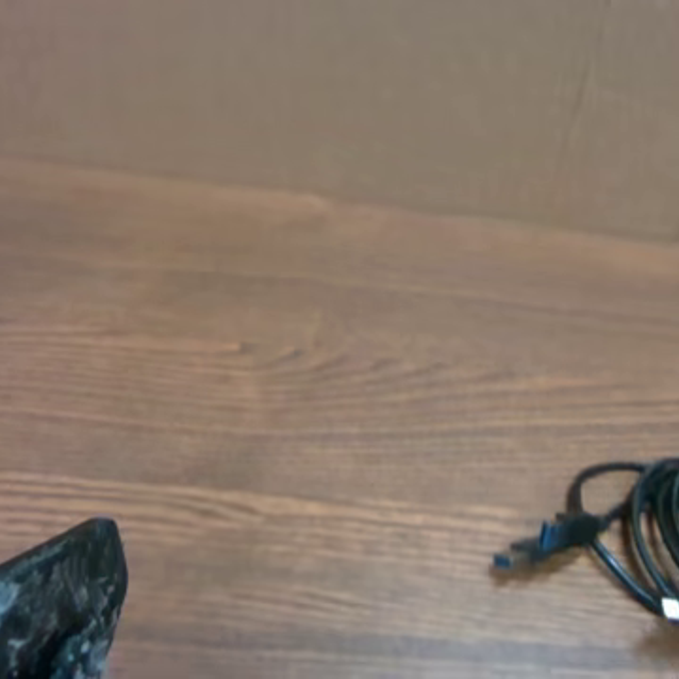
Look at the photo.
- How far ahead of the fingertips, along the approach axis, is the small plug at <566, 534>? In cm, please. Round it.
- 15 cm or so.
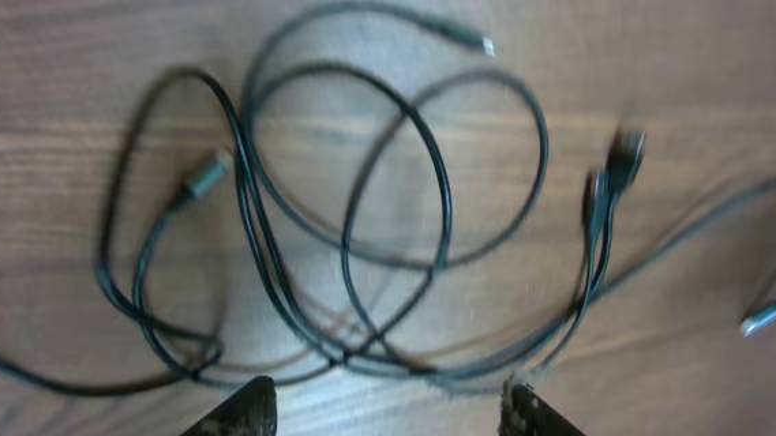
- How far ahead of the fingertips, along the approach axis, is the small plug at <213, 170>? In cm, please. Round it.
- 17 cm or so.
